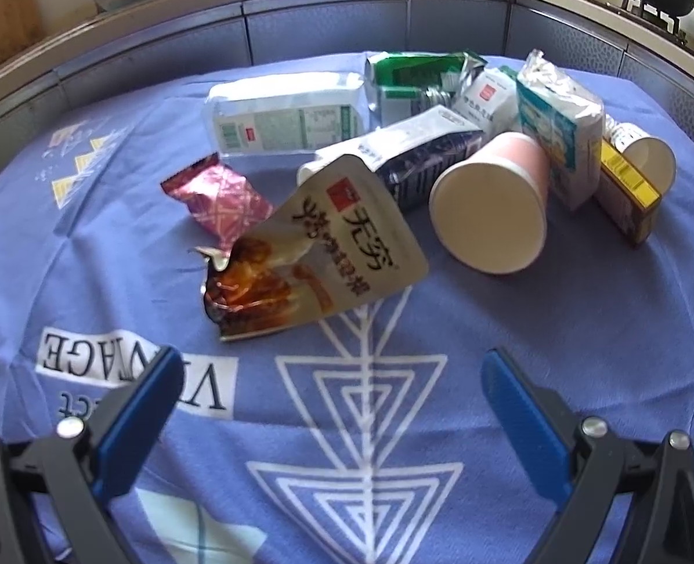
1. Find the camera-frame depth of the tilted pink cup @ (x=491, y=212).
roughly 7.3 inches
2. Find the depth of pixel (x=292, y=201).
roughly 7.2 inches
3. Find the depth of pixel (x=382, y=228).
roughly 7.4 inches
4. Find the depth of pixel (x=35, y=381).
roughly 6.6 inches
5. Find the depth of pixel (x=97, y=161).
roughly 12.1 inches
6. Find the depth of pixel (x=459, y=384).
roughly 7.0 inches
